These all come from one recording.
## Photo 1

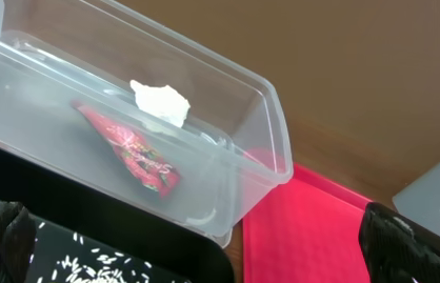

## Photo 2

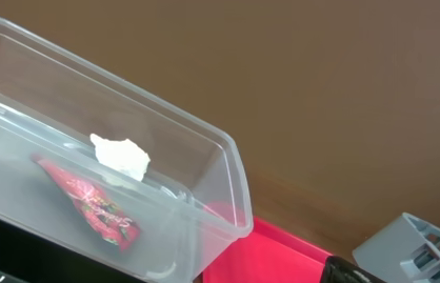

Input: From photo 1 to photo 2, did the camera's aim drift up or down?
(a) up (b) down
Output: a
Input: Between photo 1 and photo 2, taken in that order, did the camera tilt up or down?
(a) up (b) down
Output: a
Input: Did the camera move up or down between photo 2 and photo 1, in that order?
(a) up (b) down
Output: b
